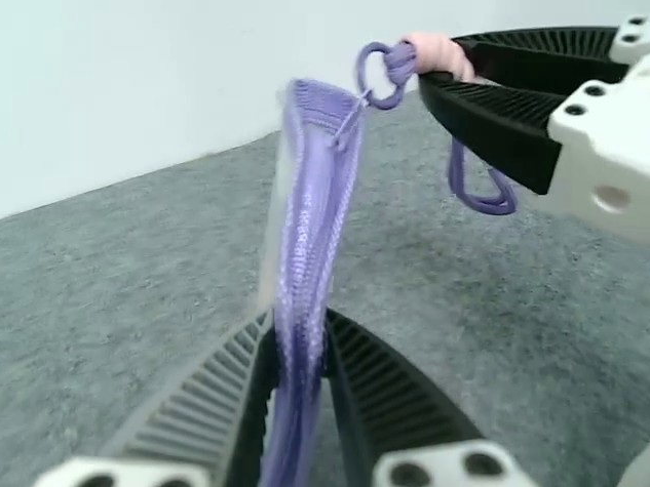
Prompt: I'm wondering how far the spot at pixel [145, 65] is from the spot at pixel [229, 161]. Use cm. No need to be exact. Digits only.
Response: 13

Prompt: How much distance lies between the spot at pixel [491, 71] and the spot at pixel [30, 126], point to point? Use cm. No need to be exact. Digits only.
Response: 43

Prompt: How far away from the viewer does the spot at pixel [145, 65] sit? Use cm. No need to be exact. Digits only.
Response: 48

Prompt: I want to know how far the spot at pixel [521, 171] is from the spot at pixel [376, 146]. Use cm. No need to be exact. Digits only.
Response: 42

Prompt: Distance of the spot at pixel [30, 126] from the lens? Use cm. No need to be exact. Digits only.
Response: 44

